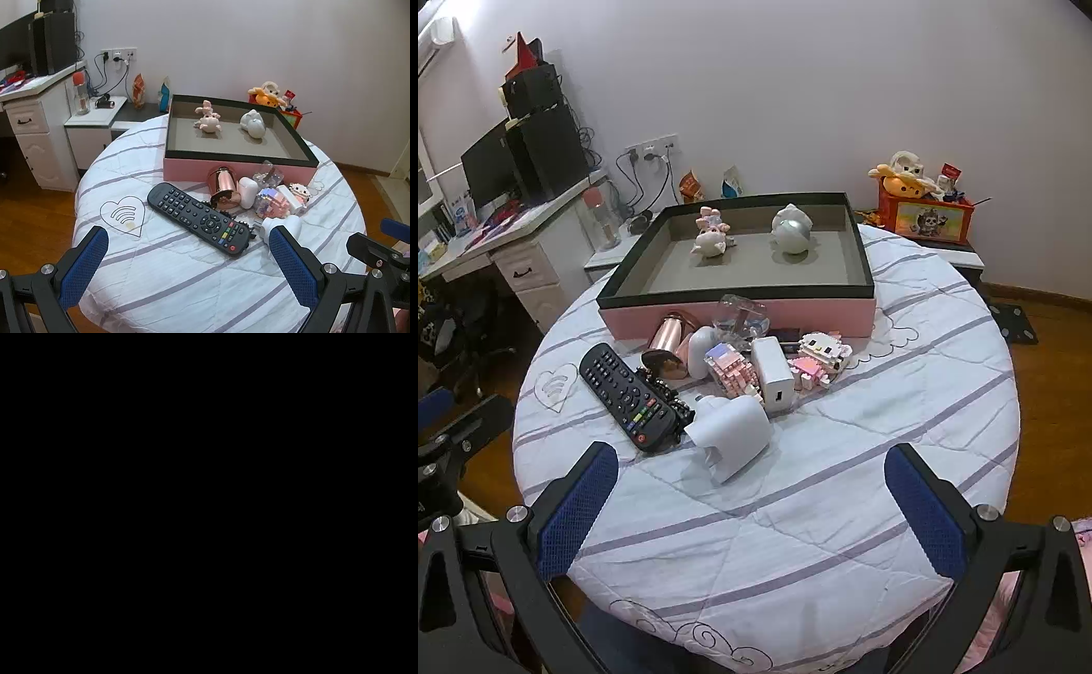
Prompt: What's the distance between the rose-gold cup at <223, 190> and the pink pig figurine at <209, 121>, in cm? Answer in JSON.
Response: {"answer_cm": 19.2}

Prompt: Guess how far the spot at <220, 263> is from the lens. (in cm) Answer in JSON.
Response: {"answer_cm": 21.6}

Prompt: Tell me how far it is between the white figurine at <253, 125> and the white plug adapter at <292, 224>. (in cm) Answer in JSON.
Response: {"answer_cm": 25.9}

Prompt: What depth would a depth sensor at the camera report for the rose-gold cup at <223, 190>, in cm? Answer in JSON.
Response: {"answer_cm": 26.6}

Prompt: Say whether the black remote at <201, 219> sits closer to the lens than the pink box at <239, 171> does. Answer in JSON.
Response: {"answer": true}

